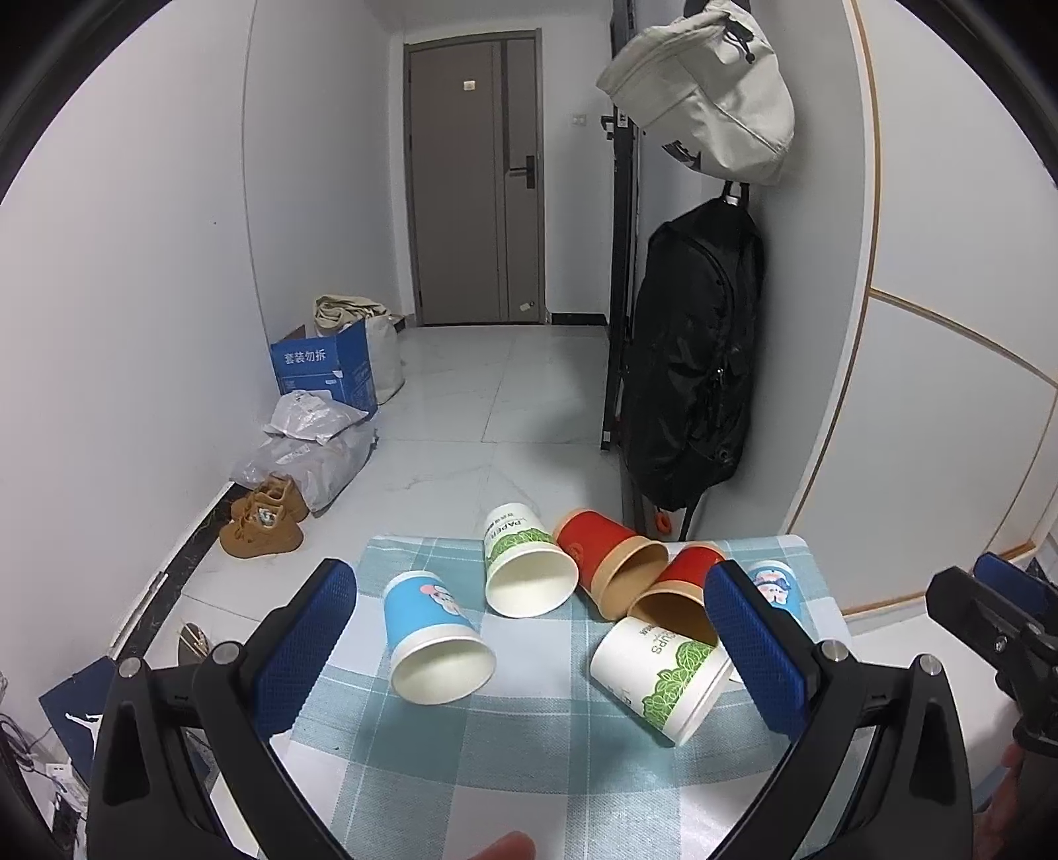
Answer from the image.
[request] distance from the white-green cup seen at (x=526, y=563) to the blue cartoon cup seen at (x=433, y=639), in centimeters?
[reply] 10.8 centimeters
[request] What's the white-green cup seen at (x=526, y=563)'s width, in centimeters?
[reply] 6.4 centimeters
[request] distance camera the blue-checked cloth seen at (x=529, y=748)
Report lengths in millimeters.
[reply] 213 millimeters
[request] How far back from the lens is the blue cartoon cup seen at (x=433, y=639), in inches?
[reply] 8.5 inches
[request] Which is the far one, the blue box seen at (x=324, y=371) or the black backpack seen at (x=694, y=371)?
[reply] The blue box
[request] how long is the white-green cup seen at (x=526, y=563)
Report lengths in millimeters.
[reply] 90 millimeters
